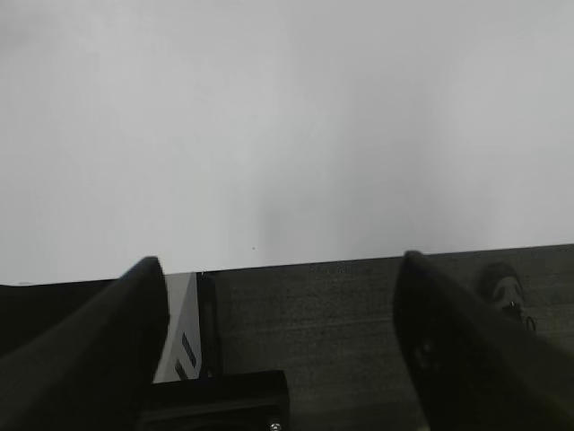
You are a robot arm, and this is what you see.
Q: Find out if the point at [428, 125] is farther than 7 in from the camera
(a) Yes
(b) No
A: a
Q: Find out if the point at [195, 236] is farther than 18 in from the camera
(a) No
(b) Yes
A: a
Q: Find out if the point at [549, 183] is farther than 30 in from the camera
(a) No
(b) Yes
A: a
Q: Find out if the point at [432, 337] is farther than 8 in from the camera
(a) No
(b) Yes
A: a
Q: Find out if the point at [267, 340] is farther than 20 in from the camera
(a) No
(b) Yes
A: b
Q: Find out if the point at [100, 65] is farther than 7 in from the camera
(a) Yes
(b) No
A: a
